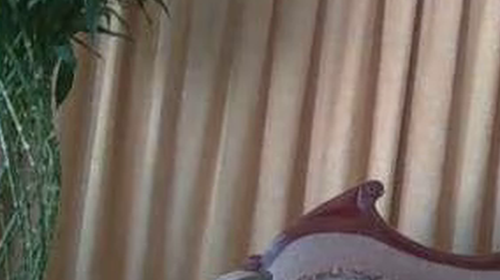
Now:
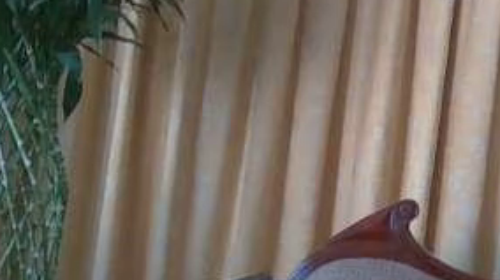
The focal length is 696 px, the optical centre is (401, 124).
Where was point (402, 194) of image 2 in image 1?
[368, 176]
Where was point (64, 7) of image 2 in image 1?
[60, 4]
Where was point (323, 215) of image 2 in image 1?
[295, 194]
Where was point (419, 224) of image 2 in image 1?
[384, 202]
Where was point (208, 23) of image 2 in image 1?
[188, 18]
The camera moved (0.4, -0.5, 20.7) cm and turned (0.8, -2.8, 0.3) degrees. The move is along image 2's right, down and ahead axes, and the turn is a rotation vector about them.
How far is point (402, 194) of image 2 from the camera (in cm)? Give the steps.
Match in image 1: (368, 176)
Lens distortion: small
With the camera's turn undone = (368, 176) rotated by (-0.8, 2.8, -0.3) degrees = (402, 186)
Disparity in y = 186 - 194 = -8 px, too small to triangulate
Estimated depth ~ 237.3 cm
